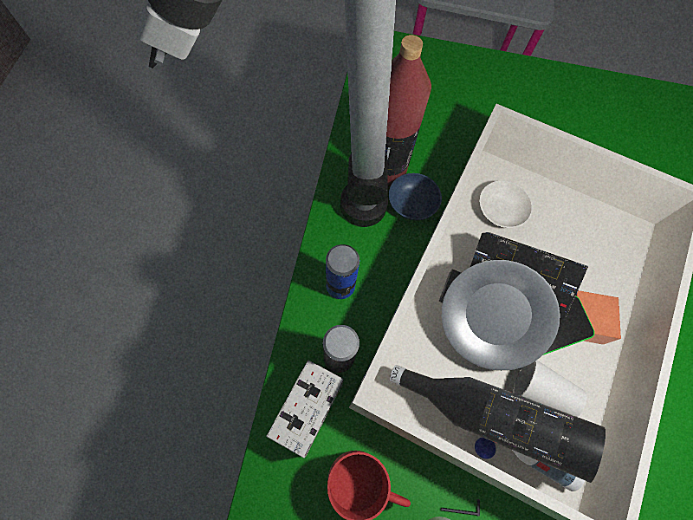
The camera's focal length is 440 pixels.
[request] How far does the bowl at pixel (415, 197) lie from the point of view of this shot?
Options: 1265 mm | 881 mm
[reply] 881 mm
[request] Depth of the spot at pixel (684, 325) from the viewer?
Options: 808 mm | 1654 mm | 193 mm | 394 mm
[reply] 808 mm
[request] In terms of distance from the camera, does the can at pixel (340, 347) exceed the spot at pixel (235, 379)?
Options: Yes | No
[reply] No
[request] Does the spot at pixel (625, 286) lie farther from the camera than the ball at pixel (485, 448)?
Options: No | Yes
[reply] Yes
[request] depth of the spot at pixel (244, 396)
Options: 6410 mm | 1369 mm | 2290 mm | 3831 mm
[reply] 1369 mm
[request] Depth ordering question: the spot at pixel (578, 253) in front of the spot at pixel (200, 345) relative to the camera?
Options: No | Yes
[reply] Yes
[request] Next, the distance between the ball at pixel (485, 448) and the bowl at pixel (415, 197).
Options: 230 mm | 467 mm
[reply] 467 mm
